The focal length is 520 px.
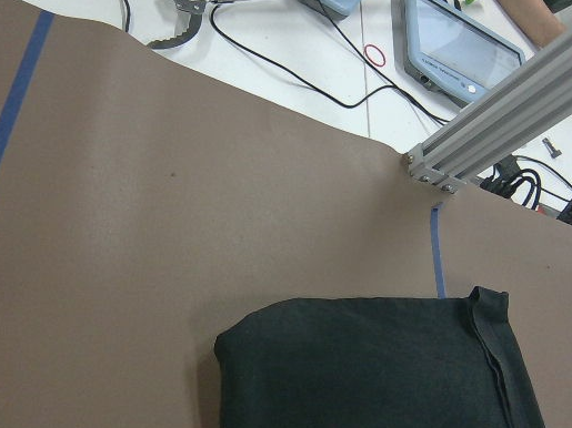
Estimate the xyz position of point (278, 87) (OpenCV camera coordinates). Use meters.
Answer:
(-0.010, -0.166, 0.680)

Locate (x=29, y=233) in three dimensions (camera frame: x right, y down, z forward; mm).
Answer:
(-166, 13, 335)

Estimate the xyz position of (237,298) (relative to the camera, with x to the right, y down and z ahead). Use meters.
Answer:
(-0.037, 0.065, 0.390)

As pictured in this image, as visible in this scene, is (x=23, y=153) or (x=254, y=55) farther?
(x=254, y=55)

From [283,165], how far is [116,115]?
149mm

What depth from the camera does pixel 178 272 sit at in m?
0.375

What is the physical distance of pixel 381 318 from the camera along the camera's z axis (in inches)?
17.39

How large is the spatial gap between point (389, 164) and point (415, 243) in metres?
0.089

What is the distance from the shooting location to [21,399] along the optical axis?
292 millimetres

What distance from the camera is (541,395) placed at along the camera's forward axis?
1.668ft

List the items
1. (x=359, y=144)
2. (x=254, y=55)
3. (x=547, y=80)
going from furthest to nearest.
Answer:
(x=254, y=55) → (x=359, y=144) → (x=547, y=80)

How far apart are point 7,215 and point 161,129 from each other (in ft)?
0.453

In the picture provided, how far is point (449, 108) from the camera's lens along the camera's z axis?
85.7 centimetres

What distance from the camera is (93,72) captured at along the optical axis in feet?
1.355

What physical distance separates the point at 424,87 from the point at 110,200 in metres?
0.625

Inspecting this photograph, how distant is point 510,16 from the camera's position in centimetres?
116.6

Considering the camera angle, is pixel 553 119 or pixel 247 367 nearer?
pixel 247 367

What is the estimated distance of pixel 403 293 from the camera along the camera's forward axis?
47.7 centimetres

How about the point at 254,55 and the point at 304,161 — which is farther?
the point at 254,55

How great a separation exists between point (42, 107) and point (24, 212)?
0.284ft

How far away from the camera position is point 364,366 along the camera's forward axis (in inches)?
15.81

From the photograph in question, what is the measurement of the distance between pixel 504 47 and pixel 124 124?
844 mm

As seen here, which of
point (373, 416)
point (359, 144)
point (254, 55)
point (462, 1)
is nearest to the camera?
point (373, 416)
